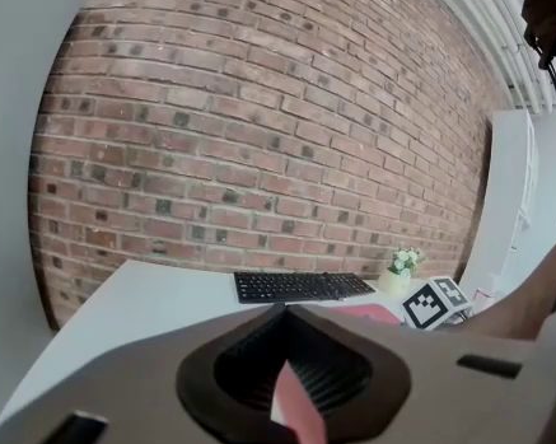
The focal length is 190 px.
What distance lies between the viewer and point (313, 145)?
548mm

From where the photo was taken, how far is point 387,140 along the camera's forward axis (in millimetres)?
622

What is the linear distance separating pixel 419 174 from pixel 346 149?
416mm

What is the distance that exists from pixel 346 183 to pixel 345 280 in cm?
32.7

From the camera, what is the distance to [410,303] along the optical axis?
0.237 meters

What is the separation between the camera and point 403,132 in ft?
2.086

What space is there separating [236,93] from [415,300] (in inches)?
23.59

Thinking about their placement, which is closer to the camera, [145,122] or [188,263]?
[145,122]

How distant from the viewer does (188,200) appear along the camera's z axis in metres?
0.490

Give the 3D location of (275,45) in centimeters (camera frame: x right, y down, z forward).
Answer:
(-1.1, -51.6, 43.7)

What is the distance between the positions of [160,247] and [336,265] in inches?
22.91

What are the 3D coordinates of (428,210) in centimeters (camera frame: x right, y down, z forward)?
(72.5, -5.0, 78.3)

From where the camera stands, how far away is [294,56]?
0.461m

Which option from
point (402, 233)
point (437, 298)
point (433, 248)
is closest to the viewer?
point (437, 298)

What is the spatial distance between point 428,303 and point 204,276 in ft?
1.665

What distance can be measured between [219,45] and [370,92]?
518mm

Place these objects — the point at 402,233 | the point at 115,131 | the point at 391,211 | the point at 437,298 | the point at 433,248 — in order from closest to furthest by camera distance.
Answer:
the point at 437,298 < the point at 115,131 < the point at 391,211 < the point at 402,233 < the point at 433,248

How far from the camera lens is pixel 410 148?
2.176 feet

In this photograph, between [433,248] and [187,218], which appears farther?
[433,248]

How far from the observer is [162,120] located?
41.8 cm

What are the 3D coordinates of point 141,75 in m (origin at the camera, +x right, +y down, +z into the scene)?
(-0.363, -0.380, 0.367)

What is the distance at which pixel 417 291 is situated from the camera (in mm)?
234

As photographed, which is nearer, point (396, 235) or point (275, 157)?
point (275, 157)
